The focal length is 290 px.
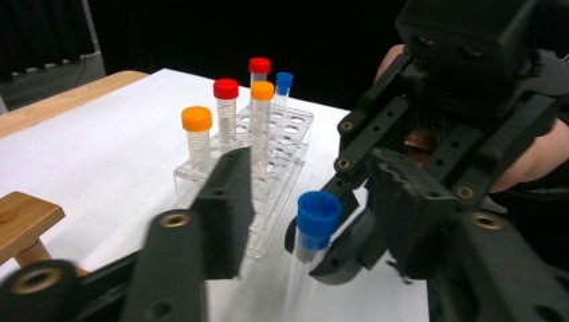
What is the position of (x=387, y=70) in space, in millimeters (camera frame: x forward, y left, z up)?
(153, -54, 48)

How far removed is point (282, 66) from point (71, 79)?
1.67 metres

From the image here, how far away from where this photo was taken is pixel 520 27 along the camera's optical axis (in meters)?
0.09

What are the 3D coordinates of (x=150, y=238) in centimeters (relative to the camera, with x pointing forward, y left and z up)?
(6.3, 2.9, -1.7)

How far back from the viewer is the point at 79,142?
14.32 inches

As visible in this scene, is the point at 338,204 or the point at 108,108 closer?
the point at 338,204

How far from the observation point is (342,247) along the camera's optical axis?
11.7 cm

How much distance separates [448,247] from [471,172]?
0.06 meters

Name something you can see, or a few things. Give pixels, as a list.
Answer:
- blue cap (317,213)

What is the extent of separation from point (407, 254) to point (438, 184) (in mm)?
19

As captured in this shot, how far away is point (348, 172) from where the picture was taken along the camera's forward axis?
5.43 inches

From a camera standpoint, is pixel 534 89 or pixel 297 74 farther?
pixel 297 74

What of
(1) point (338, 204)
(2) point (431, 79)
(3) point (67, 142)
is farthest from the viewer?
(3) point (67, 142)

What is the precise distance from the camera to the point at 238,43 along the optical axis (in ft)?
3.43

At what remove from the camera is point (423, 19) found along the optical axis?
10.7 cm

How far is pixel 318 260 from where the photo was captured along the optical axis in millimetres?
119

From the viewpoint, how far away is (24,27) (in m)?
1.79

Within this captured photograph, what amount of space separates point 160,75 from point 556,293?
61.8 cm
